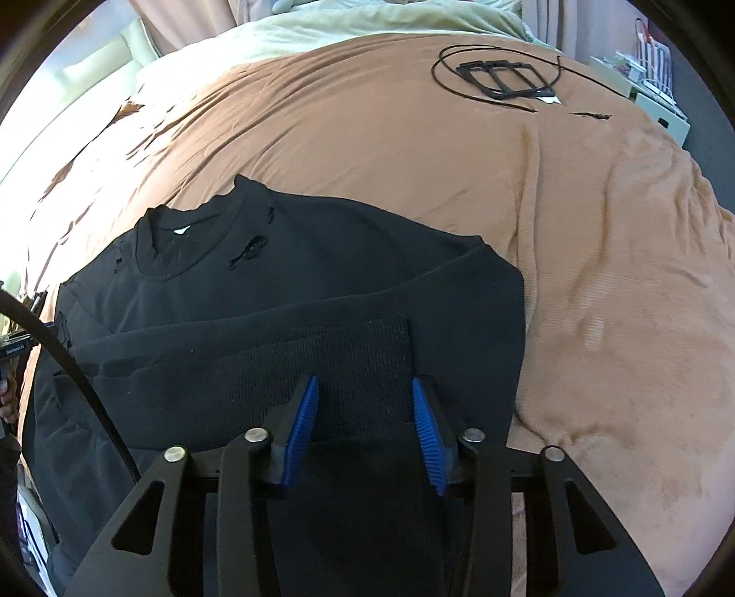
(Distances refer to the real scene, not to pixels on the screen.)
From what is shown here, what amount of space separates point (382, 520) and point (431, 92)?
39.7 centimetres

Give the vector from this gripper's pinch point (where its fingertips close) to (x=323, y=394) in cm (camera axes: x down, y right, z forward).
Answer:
(0.5, -2.2, 0.6)

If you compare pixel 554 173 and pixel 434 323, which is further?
pixel 554 173

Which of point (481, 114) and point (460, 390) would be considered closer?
point (460, 390)

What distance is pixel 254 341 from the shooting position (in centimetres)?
15.5

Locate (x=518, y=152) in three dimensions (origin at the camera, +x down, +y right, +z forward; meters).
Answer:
(-0.147, 0.143, 0.215)

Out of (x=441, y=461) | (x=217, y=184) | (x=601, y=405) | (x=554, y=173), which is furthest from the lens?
(x=217, y=184)

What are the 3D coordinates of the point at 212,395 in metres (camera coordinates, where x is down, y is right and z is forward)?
(0.049, -0.087, 0.144)

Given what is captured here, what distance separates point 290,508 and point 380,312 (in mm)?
111

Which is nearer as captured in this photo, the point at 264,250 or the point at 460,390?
the point at 460,390

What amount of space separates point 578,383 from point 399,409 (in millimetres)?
107

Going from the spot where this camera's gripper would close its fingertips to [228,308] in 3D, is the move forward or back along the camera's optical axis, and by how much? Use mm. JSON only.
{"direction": "forward", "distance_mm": 67}

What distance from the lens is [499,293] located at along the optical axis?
14.4 cm

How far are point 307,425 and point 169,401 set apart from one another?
11.6 centimetres

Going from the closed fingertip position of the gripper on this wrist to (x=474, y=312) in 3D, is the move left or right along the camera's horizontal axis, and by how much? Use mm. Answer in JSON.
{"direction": "right", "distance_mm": 55}

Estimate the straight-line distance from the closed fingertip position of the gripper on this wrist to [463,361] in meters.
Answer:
0.048

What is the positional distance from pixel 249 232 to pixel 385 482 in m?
0.208

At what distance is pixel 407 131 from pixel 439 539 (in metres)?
0.320

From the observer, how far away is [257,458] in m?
0.067

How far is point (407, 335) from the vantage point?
0.142m

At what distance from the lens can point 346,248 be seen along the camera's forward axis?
0.640ft

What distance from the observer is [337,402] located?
133 millimetres

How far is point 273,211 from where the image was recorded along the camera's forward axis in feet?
0.739

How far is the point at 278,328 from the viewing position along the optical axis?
15.6 centimetres

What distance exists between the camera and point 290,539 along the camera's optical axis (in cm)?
10.4

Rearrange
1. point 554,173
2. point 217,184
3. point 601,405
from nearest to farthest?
1. point 601,405
2. point 554,173
3. point 217,184

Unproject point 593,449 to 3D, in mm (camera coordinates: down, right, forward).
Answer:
(81, 131, 113)
